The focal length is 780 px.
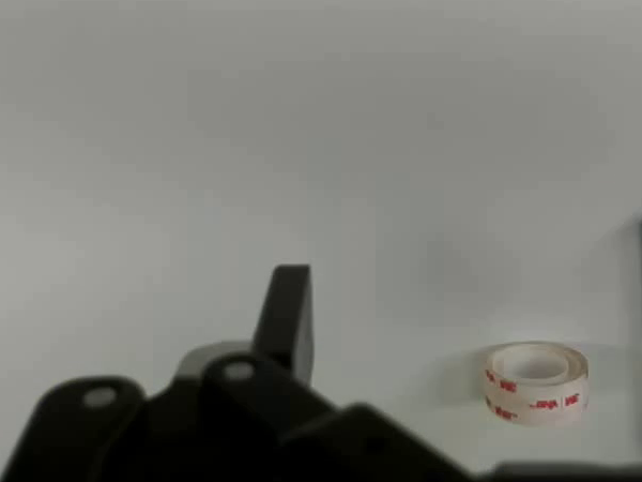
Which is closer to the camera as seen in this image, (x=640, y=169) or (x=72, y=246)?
(x=640, y=169)

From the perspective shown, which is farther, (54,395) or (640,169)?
(640,169)

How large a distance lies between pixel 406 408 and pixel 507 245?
9.1 cm

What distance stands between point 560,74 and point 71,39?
0.660 feet

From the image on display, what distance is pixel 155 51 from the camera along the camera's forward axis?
1.067ft

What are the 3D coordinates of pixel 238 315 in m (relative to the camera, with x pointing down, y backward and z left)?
(0.033, -0.360, 0.037)

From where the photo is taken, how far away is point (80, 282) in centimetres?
36.1

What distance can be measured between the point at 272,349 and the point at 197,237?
0.749ft

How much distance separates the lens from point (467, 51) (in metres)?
0.314

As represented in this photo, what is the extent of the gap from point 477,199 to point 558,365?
79 millimetres

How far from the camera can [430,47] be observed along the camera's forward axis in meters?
0.315

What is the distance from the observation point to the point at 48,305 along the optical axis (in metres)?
0.366

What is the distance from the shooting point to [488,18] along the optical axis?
310mm

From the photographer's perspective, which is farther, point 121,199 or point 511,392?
point 121,199

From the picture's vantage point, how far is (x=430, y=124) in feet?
1.066

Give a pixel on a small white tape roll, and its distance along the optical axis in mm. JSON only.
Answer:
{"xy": [536, 386], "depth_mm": 316}

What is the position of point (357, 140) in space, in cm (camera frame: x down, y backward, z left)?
(-4.3, -33.0, -1.6)

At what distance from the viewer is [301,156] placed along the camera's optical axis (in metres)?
0.334
